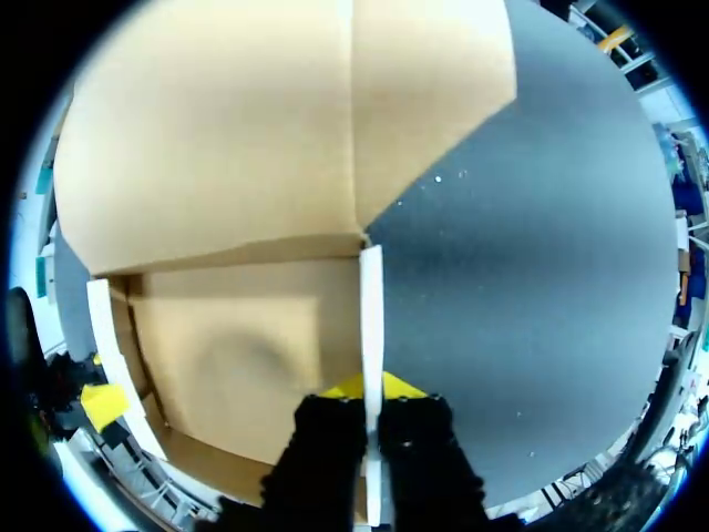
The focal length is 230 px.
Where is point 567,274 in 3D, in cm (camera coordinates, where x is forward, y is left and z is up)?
(10.2, -11.8, 0.6)

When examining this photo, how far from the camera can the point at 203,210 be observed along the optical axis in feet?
0.334

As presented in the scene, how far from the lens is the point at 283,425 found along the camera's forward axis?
0.116m

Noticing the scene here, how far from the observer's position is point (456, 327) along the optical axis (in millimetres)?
106

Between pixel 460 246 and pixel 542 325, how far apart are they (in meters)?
0.070

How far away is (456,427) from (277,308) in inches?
4.77

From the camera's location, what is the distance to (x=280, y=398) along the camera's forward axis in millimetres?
114

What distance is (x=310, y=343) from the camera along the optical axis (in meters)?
0.110

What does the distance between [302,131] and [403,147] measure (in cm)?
5.2

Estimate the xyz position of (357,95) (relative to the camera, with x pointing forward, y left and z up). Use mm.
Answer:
(90, 7, 96)

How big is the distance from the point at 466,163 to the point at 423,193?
0.030 meters

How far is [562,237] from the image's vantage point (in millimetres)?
100

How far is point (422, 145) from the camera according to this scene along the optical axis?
0.097 m

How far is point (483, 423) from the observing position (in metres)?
0.112

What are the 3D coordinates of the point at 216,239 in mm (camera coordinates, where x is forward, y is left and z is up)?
(99, 80, 23)

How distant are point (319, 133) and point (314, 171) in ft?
0.071

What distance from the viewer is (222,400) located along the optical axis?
4.57 inches

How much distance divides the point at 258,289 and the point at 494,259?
0.118m
